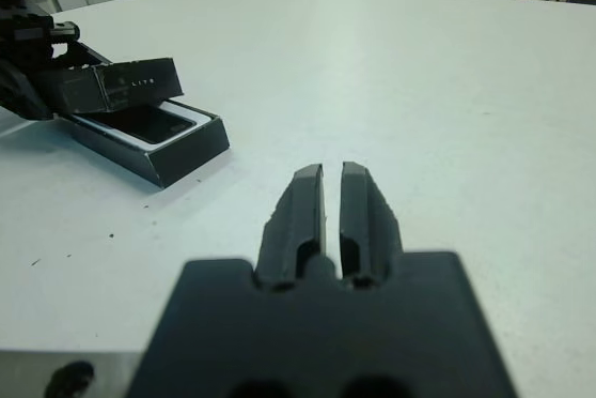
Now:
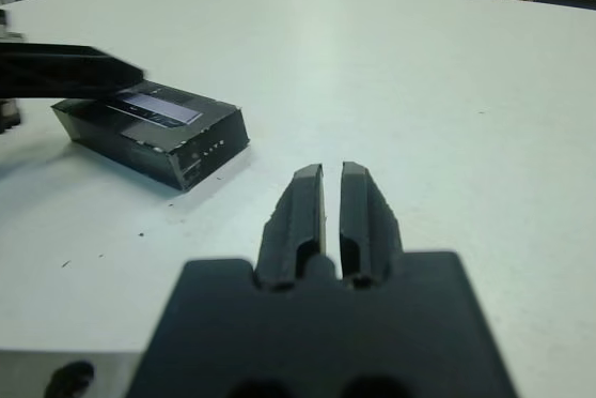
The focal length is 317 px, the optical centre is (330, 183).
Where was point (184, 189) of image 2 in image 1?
[162, 189]
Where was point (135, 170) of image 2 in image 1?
[119, 171]
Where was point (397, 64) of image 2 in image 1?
[402, 65]
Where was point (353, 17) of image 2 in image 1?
[363, 21]
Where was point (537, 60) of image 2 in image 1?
[556, 59]
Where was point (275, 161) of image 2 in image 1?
[259, 162]
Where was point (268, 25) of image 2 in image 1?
[278, 30]
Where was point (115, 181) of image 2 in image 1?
[99, 181]
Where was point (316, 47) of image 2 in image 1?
[322, 50]
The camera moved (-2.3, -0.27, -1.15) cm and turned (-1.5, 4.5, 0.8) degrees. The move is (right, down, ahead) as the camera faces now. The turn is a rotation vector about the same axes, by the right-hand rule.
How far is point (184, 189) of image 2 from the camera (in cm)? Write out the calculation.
Same point in image 1: (162, 189)
Lens distortion: small
Without the rotation = (162, 189) rotated by (1.5, -4.5, -0.8) degrees = (129, 183)
Parallax in x = 129 - 184 = -55 px
Pixels from centre = 129 - 330 = -201 px
Depth = (focal length * move right - pixels from centre * move ahead) / parallax = (317 * (-2.3) - (-201) * (-1.15)) / (-55) = (-729.1 - 231.15) / (-55) = -960.25 / (-55) = 17.5 cm
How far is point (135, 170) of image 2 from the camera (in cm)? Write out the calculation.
Same point in image 1: (119, 171)
Lens distortion: small
Without the rotation = (119, 171) rotated by (1.5, -4.5, -0.8) degrees = (80, 165)
Parallax in x = 80 - 135 = -55 px
Pixels from centre = 80 - 330 = -250 px
Depth = (focal length * move right - pixels from centre * move ahead) / parallax = (317 * (-2.3) - (-250) * (-1.15)) / (-55) = (-729.1 - 287.5) / (-55) = -1016.6 / (-55) = 18.5 cm
